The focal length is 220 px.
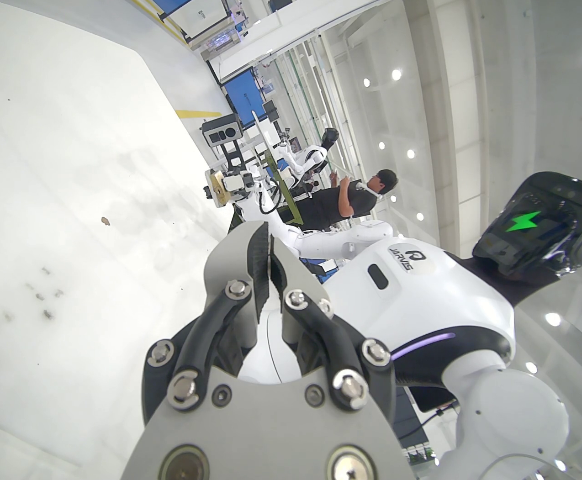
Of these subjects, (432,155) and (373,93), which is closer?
(432,155)

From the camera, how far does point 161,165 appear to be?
1.635ft

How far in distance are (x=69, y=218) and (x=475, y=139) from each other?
4952mm

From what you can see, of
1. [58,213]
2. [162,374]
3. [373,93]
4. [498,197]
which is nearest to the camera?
[162,374]

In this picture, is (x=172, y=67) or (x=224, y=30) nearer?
(x=172, y=67)

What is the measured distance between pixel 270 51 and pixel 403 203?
4564mm

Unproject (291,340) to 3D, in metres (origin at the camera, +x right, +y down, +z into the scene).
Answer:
(0.000, 0.043, 0.092)

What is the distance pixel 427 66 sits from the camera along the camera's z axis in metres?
3.47

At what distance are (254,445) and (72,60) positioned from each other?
611mm

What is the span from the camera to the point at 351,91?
5.08 metres

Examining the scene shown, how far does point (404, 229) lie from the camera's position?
567.5cm

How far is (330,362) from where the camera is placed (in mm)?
67

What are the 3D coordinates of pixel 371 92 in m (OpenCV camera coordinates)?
(1.791, -3.274, 4.880)

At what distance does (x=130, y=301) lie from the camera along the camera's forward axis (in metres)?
0.28

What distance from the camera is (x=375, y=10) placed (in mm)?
3822

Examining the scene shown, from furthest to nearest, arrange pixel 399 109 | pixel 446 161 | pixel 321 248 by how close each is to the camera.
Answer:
pixel 399 109 → pixel 446 161 → pixel 321 248

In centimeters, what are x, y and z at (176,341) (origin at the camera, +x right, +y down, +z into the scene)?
(-4.1, 3.7, 7.5)

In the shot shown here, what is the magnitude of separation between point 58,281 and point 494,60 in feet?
14.61

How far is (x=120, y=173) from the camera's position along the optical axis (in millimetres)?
360

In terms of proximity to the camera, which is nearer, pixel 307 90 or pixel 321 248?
pixel 321 248

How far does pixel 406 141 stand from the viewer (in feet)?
15.38
